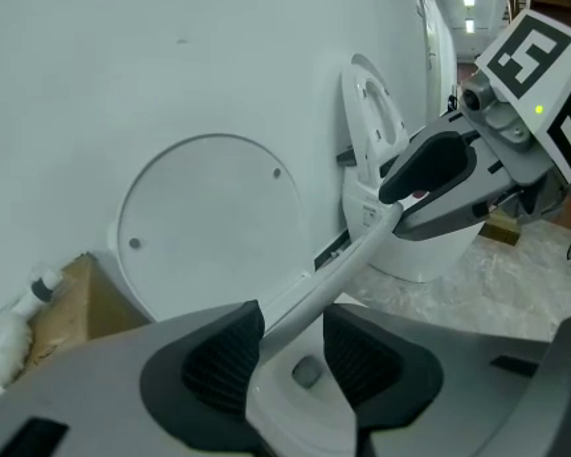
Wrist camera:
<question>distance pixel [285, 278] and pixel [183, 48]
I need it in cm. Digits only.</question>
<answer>61.8</answer>
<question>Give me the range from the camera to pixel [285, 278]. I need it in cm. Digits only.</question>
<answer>48.6</answer>
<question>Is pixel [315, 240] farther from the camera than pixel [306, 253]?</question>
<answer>Yes</answer>
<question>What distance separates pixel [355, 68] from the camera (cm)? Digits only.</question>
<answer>64.9</answer>
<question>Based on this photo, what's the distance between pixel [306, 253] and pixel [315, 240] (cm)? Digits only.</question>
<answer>48.2</answer>
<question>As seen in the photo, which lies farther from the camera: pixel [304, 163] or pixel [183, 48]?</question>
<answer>pixel [304, 163]</answer>
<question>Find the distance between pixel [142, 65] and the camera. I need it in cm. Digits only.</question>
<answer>29.9</answer>
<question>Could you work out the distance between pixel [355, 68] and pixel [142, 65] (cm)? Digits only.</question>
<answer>77.4</answer>
